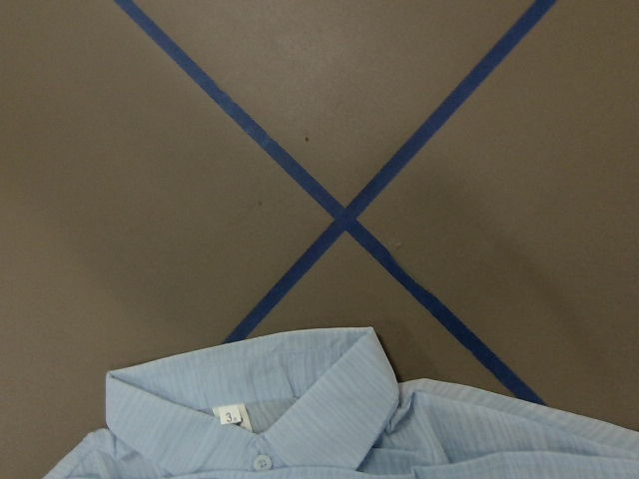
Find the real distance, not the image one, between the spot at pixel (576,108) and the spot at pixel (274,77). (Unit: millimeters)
The distance is about 195 millimeters.
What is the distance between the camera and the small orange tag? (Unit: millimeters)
There isn't a small orange tag in this view.
